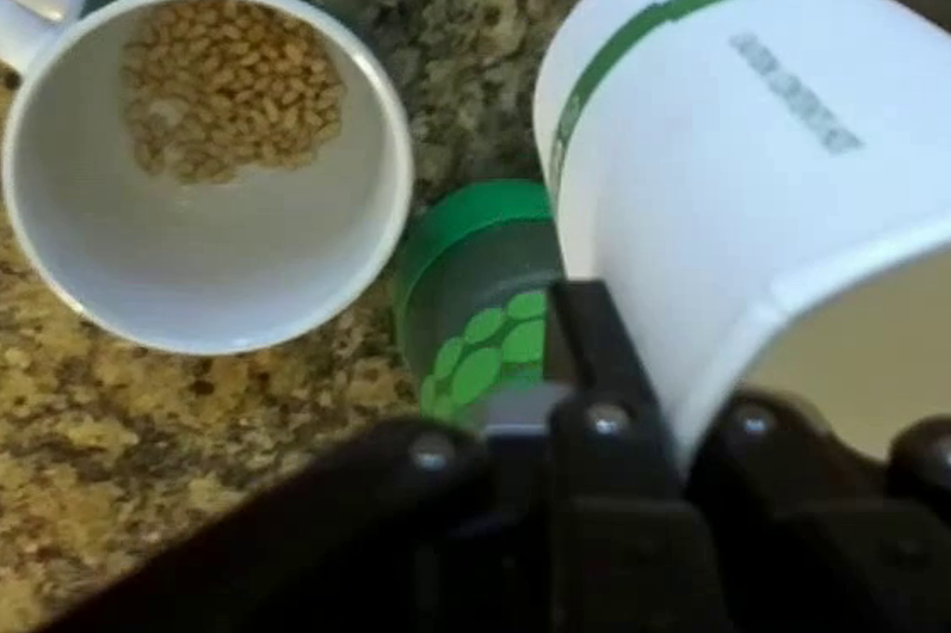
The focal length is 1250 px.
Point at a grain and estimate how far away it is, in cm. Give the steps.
Location: (233, 87)
Edges: (123, 90), (342, 90)
Apparent size = 342 - 123 = 219 px
True size ≈ 7.6 cm
Depth = focal length * true size / apparent size = 1250 * 7.6 / 219 = 43.4 cm
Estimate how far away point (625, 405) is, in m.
0.132
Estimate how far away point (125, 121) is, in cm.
43.7
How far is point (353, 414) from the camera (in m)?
0.521
